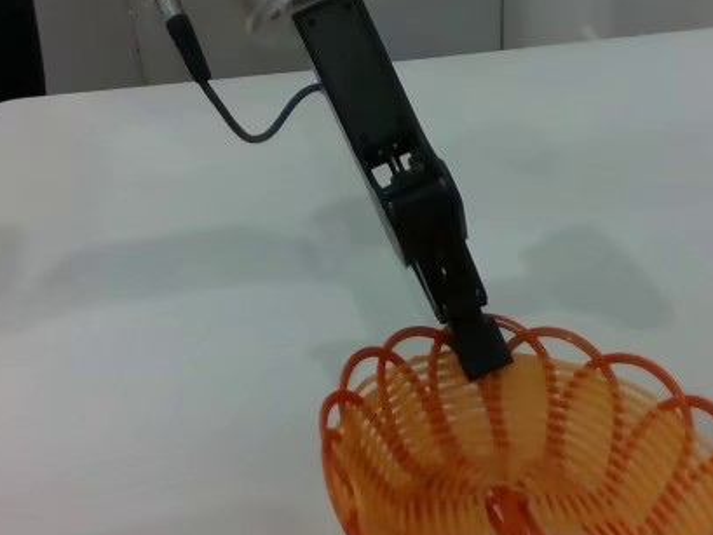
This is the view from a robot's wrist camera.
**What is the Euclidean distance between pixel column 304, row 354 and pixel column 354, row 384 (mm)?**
43 mm

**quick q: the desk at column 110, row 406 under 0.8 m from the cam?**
yep

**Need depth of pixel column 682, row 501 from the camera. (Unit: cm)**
39.0 cm

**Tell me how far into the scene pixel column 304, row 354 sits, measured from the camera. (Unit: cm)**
50.8 cm

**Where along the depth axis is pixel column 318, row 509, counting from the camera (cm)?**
42.2 cm

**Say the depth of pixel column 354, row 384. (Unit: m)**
0.475 m

